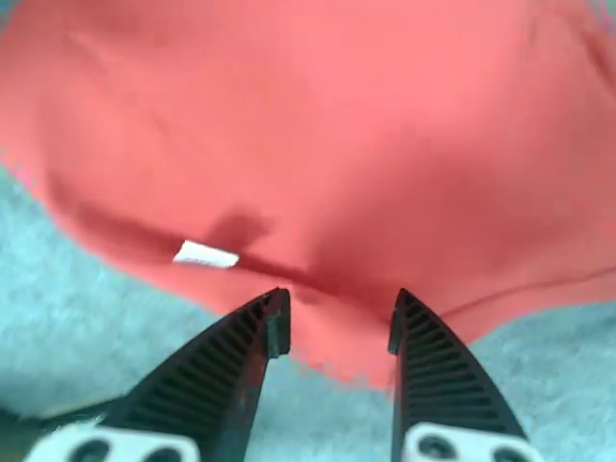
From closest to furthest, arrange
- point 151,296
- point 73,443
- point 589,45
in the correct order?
point 73,443
point 589,45
point 151,296

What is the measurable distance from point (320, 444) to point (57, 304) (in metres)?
0.145

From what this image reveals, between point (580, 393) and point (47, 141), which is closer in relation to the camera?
point (47, 141)

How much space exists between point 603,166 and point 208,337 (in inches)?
5.45

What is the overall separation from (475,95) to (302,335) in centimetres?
11.8

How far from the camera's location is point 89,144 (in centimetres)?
15.2

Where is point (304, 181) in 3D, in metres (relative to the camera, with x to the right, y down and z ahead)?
(-0.005, -0.018, 0.155)

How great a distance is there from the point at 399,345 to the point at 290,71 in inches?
3.48

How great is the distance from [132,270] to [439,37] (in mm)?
143

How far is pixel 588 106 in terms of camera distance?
0.138 m

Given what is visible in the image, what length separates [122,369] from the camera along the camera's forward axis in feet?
0.681

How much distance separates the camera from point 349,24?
129 mm

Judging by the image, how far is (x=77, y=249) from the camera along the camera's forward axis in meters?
0.174

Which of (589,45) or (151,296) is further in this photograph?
(151,296)

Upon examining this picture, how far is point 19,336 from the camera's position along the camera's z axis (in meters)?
0.201

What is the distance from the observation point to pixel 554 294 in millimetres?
173

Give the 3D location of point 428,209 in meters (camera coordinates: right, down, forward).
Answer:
(0.041, -0.008, 0.158)

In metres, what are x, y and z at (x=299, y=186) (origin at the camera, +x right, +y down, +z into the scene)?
(-0.006, -0.016, 0.156)

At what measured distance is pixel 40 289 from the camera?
185mm

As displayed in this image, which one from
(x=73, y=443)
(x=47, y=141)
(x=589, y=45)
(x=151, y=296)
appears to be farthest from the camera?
(x=151, y=296)

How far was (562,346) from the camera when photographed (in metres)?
0.187

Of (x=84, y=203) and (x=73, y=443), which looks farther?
(x=84, y=203)

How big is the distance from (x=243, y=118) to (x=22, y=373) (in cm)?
17.6
